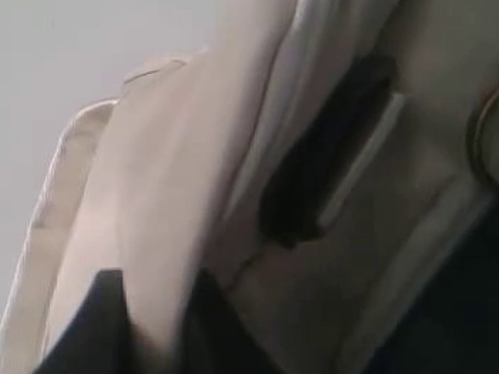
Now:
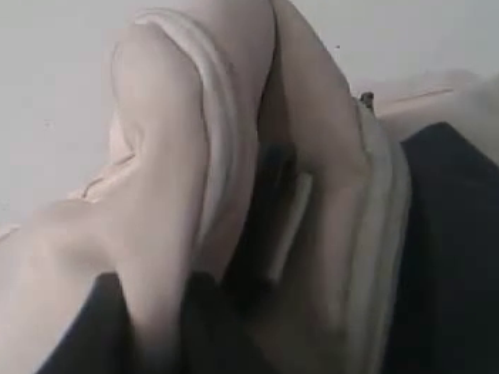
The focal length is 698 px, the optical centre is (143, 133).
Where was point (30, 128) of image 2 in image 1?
out of view
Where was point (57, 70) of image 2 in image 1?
out of view
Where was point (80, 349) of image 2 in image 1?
on the gripper
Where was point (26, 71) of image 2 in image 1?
out of view
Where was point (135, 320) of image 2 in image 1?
on the gripper
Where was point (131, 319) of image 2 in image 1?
on the gripper
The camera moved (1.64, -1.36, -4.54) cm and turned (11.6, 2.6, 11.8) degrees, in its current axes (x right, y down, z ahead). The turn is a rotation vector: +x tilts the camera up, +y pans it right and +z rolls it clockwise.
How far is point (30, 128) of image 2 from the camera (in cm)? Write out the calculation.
Match in image 1: out of view, so can't triangulate
Estimated depth: about 52.0 cm
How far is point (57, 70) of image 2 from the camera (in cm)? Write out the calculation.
Match in image 1: out of view, so can't triangulate
Estimated depth: about 57.0 cm
